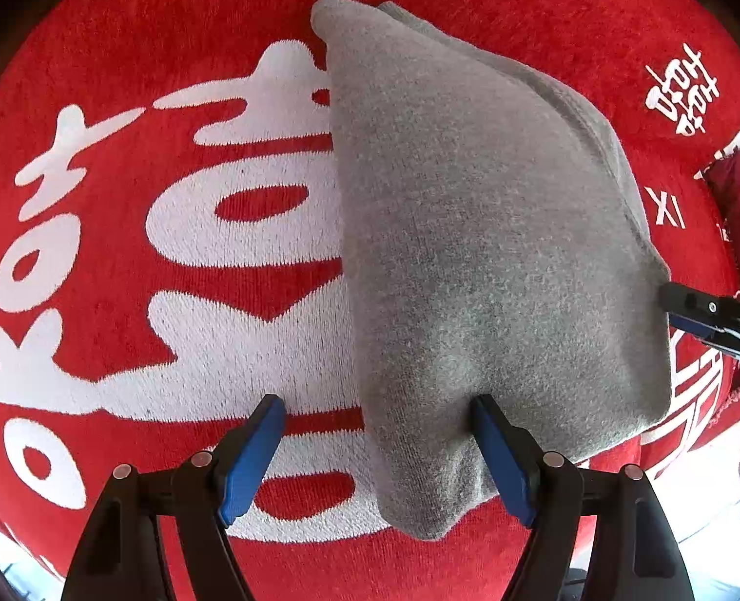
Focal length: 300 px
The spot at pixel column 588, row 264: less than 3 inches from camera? Nope
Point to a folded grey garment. column 497, row 279
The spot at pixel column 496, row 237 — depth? 4.7 inches
